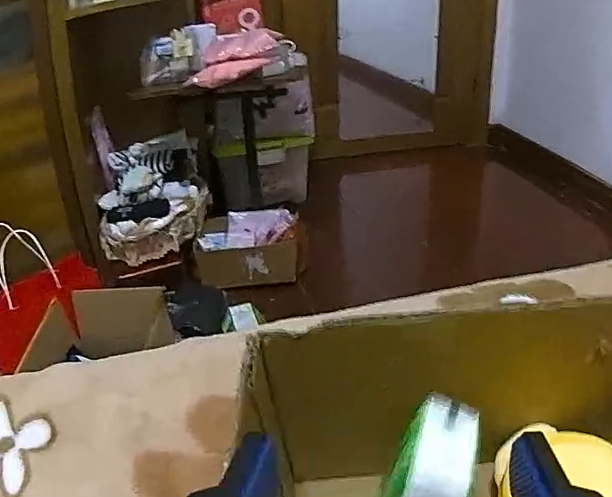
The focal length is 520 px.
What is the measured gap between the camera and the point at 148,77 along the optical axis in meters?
1.17

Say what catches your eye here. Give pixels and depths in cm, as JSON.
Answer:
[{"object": "green tissue pack", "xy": [419, 494], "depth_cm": 17.2}]

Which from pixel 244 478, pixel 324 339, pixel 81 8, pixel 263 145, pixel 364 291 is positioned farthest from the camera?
pixel 263 145

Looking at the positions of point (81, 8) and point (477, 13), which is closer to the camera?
point (81, 8)

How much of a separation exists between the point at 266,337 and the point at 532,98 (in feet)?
6.39

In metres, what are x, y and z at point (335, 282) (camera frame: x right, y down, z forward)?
(0.072, 0.085, 1.287)

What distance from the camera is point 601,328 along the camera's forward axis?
0.22m

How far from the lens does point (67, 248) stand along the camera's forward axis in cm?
126.7

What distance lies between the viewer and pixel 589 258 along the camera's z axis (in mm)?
1336

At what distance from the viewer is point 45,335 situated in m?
0.72

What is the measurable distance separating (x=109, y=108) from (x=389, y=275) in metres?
0.89

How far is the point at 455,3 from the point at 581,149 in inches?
29.40

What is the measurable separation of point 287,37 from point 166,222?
0.91 metres

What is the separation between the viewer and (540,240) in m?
1.45

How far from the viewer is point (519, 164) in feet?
6.43

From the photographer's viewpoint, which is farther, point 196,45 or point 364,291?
point 364,291

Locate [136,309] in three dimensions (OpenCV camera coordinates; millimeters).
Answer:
(-267, 89, 779)

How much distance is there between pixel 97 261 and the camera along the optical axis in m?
1.23
